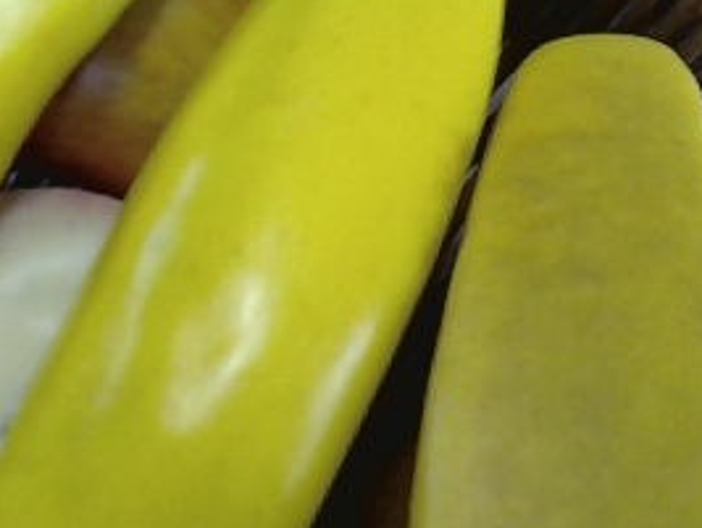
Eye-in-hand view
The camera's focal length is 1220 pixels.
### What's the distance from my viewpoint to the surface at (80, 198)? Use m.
0.177

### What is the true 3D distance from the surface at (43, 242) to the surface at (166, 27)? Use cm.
4.2

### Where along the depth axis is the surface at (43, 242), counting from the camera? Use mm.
167

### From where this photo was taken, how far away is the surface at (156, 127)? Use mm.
190

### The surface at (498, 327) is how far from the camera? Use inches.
5.0

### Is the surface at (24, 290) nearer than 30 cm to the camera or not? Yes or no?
yes

